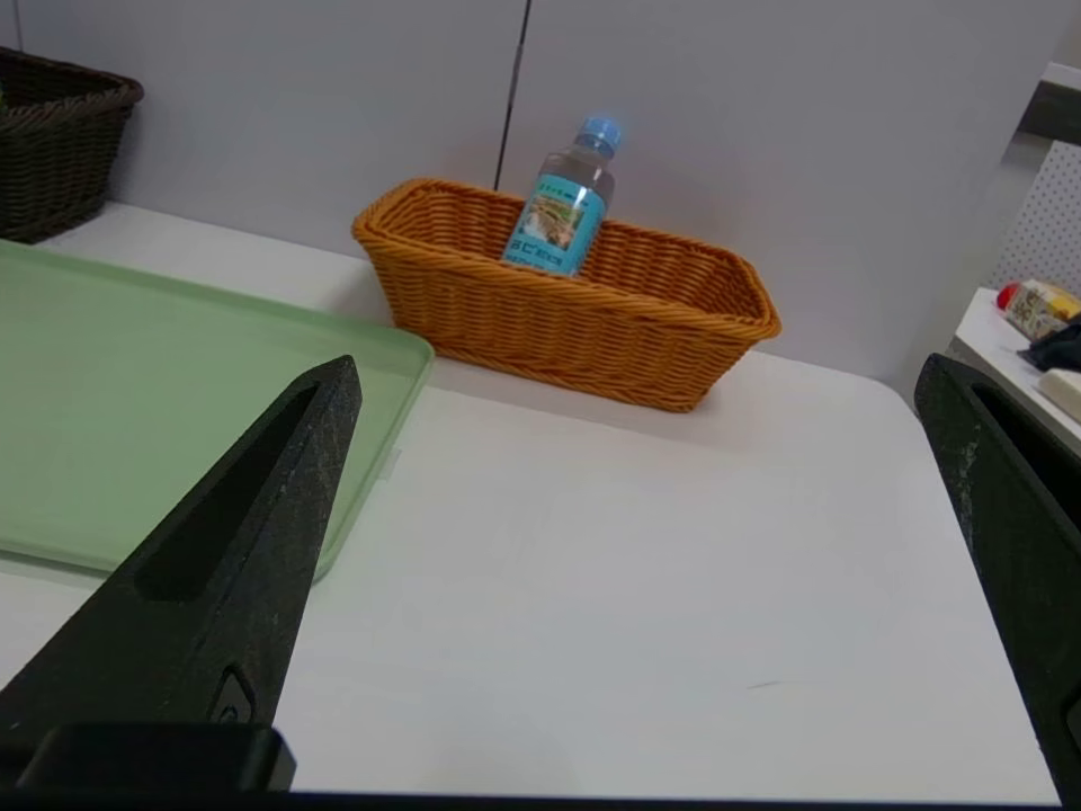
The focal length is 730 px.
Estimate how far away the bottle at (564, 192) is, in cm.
54.5
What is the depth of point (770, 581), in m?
0.386
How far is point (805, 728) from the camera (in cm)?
30.4
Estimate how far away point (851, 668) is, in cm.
34.2
